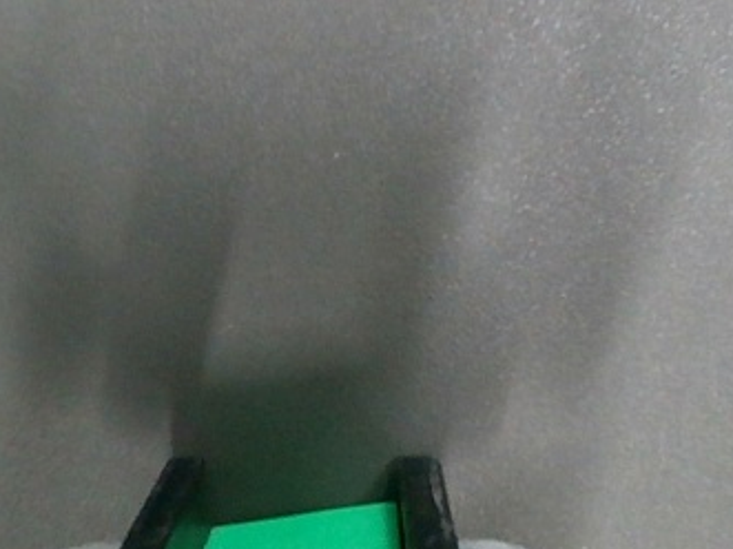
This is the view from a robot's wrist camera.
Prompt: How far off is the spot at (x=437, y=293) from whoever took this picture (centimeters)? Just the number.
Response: 14.9

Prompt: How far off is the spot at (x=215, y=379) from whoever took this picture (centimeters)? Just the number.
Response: 15.3

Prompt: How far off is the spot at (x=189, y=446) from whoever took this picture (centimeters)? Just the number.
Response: 15.5

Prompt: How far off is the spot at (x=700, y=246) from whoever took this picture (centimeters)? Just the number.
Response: 14.7

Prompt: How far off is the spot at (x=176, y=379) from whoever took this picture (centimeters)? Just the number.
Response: 15.3

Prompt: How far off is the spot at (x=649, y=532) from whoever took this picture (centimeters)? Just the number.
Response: 15.5

